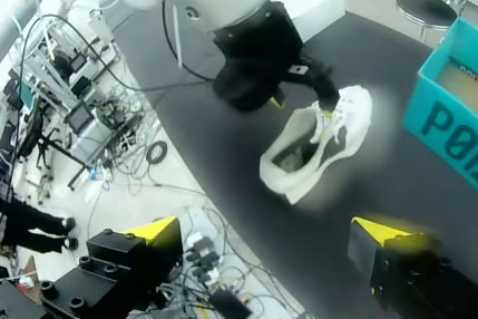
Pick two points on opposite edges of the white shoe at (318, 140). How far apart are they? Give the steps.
Physical span ≈ 12.6 cm
Opposite edges: (294, 111), (336, 161)
Span in the image = √((336 - 294)² + (161 - 111)²) = 65 px
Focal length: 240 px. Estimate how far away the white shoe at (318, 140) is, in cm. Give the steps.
Depth = focal length × physical span / span in the image = 240 × 12.6 / 65 = 46.5 cm
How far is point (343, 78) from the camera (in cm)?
55.7
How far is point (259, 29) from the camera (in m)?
0.21
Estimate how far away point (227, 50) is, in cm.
24.3
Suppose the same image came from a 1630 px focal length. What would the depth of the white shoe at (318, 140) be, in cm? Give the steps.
Depth = focal length × physical span / span in the image = 1630 × 12.6 / 65 = 316.0 cm
